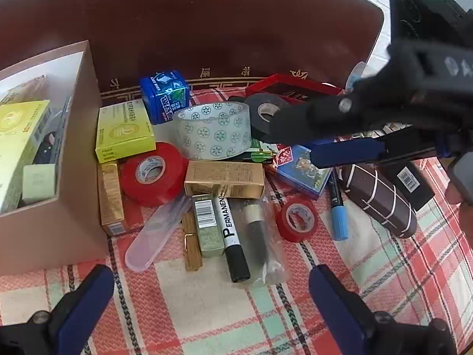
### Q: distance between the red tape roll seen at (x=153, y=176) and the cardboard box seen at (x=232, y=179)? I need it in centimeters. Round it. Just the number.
9

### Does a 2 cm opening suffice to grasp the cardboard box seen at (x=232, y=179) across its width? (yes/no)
No.

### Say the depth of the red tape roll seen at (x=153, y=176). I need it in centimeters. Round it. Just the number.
25

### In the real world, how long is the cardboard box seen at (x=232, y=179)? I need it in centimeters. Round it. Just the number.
8

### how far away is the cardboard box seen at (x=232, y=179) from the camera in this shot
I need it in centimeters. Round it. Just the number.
24

